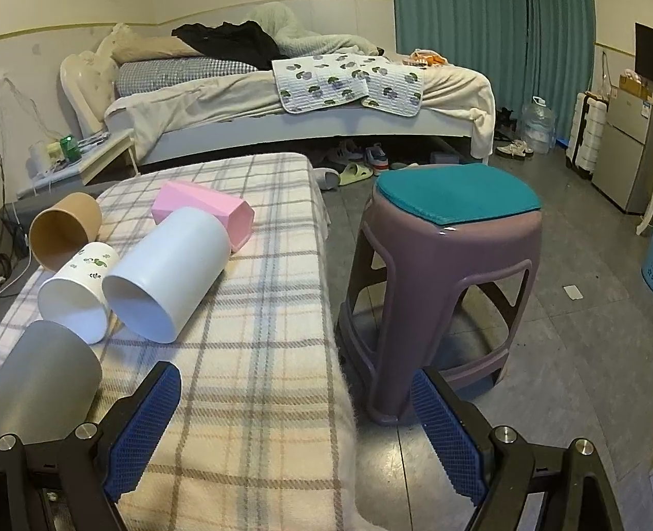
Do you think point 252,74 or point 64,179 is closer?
point 64,179

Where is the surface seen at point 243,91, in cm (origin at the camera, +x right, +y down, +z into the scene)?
(-35.6, -79.3, 124.8)

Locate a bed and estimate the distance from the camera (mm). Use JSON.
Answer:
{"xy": [297, 93], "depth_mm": 1258}

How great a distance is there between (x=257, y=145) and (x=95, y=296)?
1450 millimetres

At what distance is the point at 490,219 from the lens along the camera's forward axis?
437 millimetres

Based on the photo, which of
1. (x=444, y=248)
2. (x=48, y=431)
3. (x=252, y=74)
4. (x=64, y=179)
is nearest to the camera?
(x=48, y=431)

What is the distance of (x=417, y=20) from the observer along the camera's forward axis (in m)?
2.20

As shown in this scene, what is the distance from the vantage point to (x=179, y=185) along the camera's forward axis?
11.69 inches

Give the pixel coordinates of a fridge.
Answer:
(626, 150)

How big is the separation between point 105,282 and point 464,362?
830mm

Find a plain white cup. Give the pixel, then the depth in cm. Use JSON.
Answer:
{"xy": [166, 273], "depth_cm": 19.7}

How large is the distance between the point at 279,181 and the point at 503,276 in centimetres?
37.6

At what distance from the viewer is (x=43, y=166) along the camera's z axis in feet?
2.80

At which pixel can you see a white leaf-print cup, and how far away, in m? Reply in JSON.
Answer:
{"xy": [79, 289], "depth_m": 0.195}

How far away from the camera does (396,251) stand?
475mm

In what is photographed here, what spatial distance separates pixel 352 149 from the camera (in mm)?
1654

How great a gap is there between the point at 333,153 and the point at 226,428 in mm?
1668

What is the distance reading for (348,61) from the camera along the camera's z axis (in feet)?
4.17

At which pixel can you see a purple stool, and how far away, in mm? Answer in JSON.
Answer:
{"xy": [446, 284], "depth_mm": 447}

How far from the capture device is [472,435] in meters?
0.07

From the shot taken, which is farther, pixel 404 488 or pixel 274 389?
pixel 404 488

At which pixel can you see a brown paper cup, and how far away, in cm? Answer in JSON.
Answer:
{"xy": [63, 237], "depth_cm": 32.6}

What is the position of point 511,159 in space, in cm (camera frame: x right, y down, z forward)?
(137.3, -77.9, 194.8)
